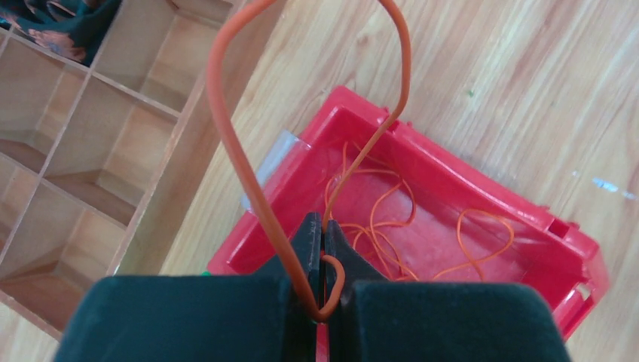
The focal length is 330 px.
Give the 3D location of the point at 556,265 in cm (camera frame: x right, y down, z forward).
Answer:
(12.3, 4.3, 17.2)

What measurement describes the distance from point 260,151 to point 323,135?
0.326 feet

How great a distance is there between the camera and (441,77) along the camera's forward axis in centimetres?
23.5

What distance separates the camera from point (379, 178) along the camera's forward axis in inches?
9.13

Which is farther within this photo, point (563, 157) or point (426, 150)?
point (563, 157)

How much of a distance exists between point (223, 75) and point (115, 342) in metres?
0.226

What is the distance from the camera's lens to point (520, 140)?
0.726ft

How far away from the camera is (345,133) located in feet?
0.611

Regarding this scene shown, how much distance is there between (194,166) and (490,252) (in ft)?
0.716

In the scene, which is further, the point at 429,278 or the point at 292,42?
the point at 292,42

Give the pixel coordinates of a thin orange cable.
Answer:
(214,83)

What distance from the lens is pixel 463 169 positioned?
15.3cm

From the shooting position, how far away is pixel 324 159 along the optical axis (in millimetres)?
192

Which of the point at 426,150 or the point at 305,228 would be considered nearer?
the point at 305,228

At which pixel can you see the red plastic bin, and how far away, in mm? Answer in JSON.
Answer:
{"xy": [490, 189], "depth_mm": 149}

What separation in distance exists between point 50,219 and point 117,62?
0.435ft

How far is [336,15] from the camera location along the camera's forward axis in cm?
25.4

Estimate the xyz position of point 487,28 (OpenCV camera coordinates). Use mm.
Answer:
(117, -113, 233)

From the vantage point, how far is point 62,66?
0.943 feet
